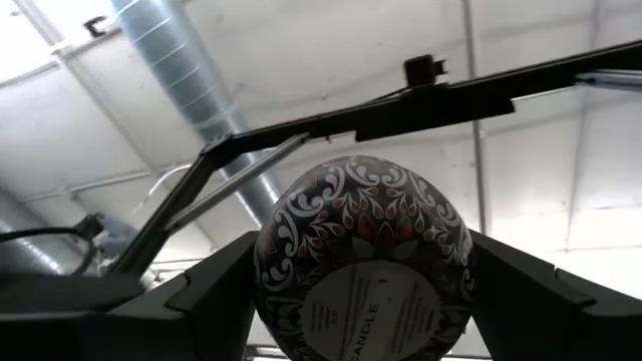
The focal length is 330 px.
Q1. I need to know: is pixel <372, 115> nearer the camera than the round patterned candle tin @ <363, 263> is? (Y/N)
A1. N

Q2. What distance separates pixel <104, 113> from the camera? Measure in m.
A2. 2.032

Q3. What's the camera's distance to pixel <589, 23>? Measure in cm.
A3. 122.5

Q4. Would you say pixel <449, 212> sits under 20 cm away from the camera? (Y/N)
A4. Y

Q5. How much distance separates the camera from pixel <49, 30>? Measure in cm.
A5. 168.5

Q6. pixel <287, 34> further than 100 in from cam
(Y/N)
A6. N

